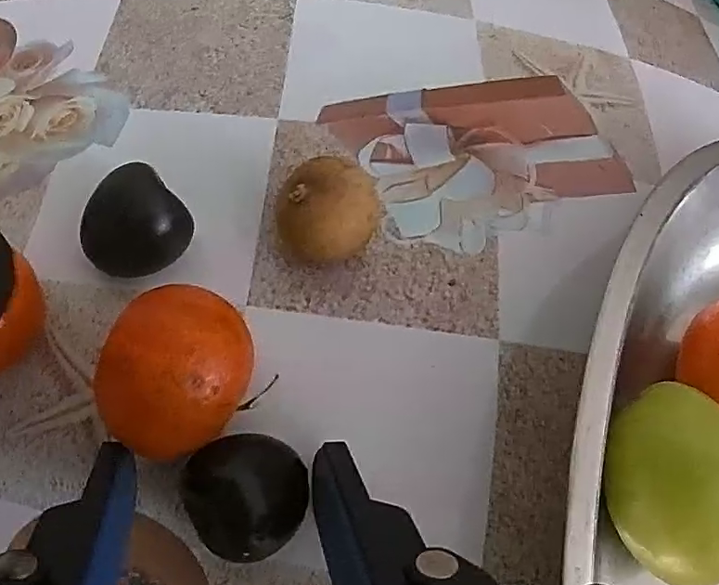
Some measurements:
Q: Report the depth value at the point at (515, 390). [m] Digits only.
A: 0.141
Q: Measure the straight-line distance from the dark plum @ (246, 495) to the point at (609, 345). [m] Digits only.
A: 0.081
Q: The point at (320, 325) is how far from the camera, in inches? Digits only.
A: 5.6
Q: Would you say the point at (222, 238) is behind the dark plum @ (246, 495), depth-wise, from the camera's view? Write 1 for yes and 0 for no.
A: 1
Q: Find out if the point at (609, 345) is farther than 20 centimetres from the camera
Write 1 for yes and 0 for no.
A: 0
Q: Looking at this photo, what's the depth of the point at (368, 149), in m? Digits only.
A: 0.164
